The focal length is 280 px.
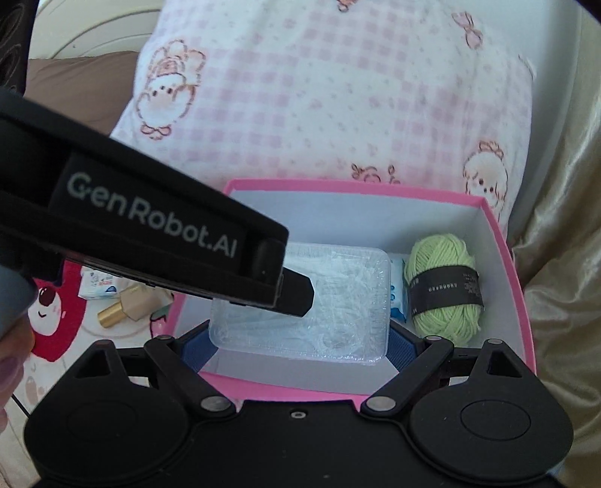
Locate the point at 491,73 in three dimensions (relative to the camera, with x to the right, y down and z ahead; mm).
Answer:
(283, -274, 265)

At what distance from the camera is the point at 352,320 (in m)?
0.117

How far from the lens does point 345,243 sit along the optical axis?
0.347 meters

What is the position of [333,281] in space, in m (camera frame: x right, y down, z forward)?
(0.016, 0.009, 0.126)

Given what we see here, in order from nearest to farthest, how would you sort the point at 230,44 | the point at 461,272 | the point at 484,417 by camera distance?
the point at 484,417 < the point at 461,272 < the point at 230,44

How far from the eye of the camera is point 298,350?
4.42 inches

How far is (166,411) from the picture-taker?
0.051m

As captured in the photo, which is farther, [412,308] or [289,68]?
[289,68]

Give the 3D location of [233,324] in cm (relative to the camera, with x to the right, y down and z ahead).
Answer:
(-2.8, 2.7, 11.6)

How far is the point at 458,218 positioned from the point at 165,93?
0.400m

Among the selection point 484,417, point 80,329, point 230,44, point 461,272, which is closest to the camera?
point 484,417

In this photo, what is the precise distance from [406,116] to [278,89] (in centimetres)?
17.2

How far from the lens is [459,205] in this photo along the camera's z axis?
0.267 metres

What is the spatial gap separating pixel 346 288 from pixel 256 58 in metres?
0.334

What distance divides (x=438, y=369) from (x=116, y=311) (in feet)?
1.195

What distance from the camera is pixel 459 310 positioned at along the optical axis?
229 millimetres

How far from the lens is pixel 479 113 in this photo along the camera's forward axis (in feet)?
0.958

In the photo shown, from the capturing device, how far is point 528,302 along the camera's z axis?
43.3cm

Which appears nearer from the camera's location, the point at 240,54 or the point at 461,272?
the point at 461,272

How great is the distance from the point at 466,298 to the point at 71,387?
28.1 centimetres

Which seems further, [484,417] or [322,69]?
[322,69]

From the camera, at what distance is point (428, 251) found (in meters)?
0.267

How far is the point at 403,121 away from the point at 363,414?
36.1 cm
